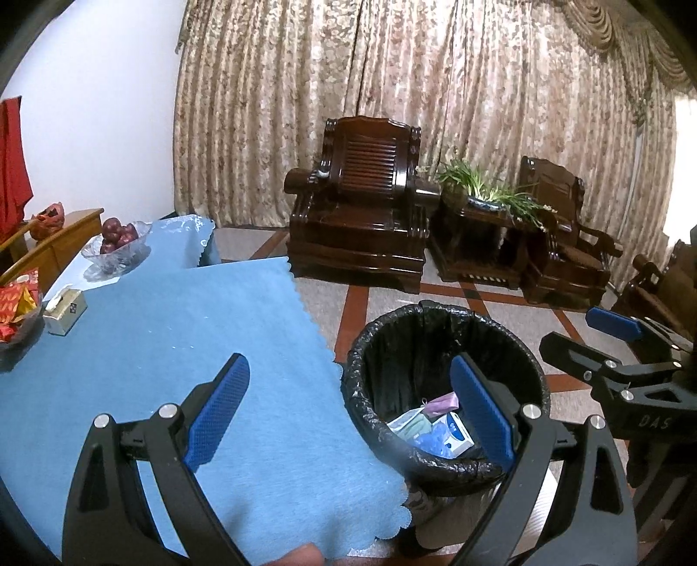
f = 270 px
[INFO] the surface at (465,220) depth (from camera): 60.1 in
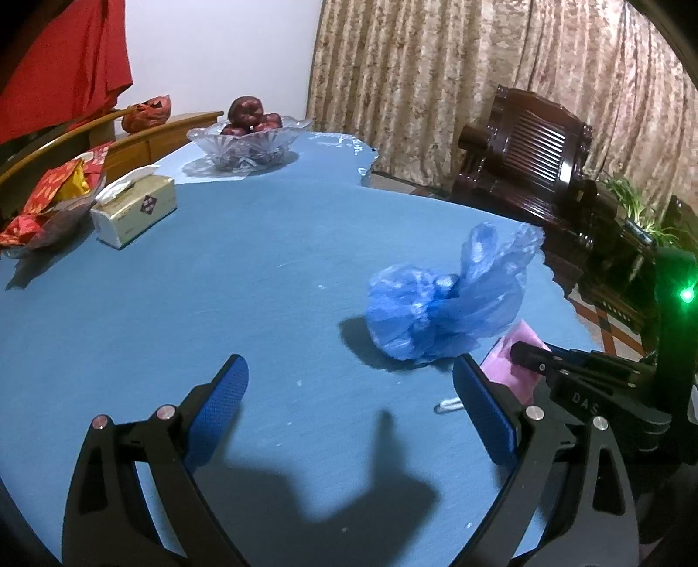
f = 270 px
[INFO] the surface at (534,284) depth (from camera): 11.3 in
